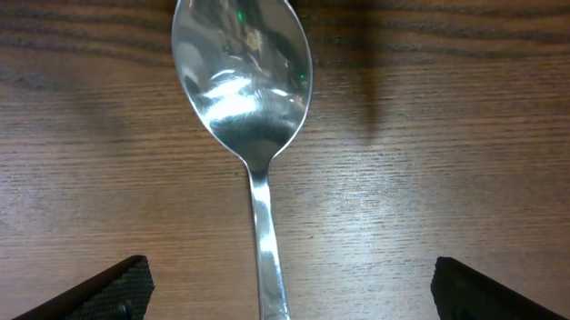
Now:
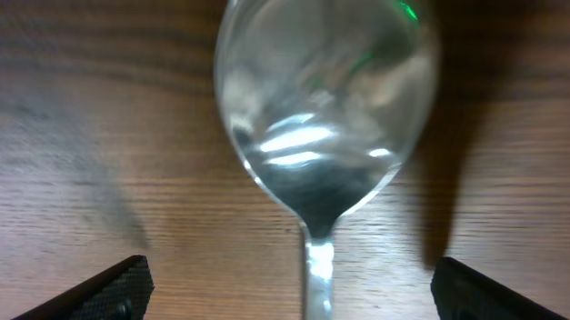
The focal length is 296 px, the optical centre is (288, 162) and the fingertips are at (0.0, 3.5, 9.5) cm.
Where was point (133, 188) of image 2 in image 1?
[113, 145]
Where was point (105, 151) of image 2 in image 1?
[90, 114]
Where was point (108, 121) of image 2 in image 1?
[93, 89]
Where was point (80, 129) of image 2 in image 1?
[70, 97]
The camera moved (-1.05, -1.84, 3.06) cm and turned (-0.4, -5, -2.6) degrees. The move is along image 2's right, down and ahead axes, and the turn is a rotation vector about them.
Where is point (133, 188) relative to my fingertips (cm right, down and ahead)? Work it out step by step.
Match in image 1: (113, 145)
Lens distortion: small
Without the rotation = (113, 145) rotated by (0.4, 5, 2.6) degrees = (147, 137)
Disparity in y = 137 − 188 = -51 px
Pixels from centre = 137 − 162 = -25 px
Depth = (focal length × move down − pixels from centre × move ahead) / disparity = (296 × (-1.84) − (-25) × 3.06) / (-51) = (-544.64 − (-76.5)) / (-51) = -468.14 / (-51) = 9.2 cm
Right of the camera = (x − centre x) × depth / focal length = (133 − 288) × 9.2 / 296 = -4.8 cm
Down from the camera = (y − centre y) × depth / focal length = (188 − 162) × 9.2 / 296 = 0.8 cm
Offset = (right, down, depth) − fingertips = (-4.8, 0.8, 9.2) − (0.0, 3.5, 9.5) = (-4.8, -2.7, -0.3) cm
Between the fingers? no
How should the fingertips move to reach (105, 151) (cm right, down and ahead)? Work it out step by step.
Match in image 1: (90, 114)
Lens distortion: small
Without the rotation = (90, 114) rotated by (0.4, 5, 2.6) degrees = (127, 106)
Disparity in y = 106 − 151 = -45 px
Pixels from centre = 106 − 162 = -56 px
Depth = (focal length × move down − pixels from centre × move ahead) / disparity = (296 × (-1.84) − (-56) × 3.06) / (-45) = (-544.64 − (-171.36)) / (-45) = -373.28 / (-45) = 8.3 cm
Right of the camera = (x − centre x) × depth / focal length = (105 − 288) × 8.3 / 296 = -5.1 cm
Down from the camera = (y − centre y) × depth / focal length = (151 − 162) × 8.3 / 296 = -0.3 cm
Offset = (right, down, depth) − fingertips = (-5.1, -0.3, 8.3) − (0.0, 3.5, 9.5) = (-5.1, -3.8, -1.2) cm
Between the fingers? no
